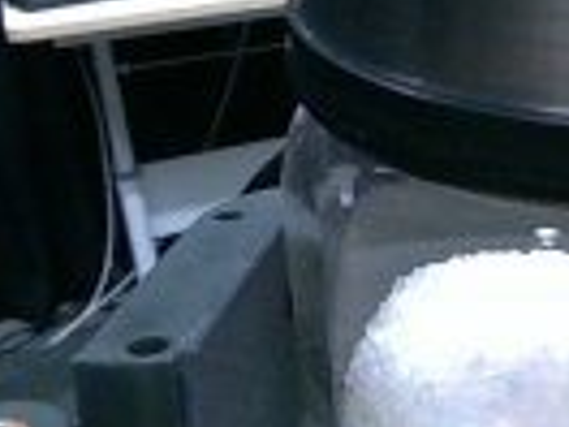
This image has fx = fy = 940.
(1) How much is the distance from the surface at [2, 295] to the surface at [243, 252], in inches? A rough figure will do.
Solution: 78 inches.
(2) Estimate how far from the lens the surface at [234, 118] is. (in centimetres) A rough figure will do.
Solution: 186 centimetres.
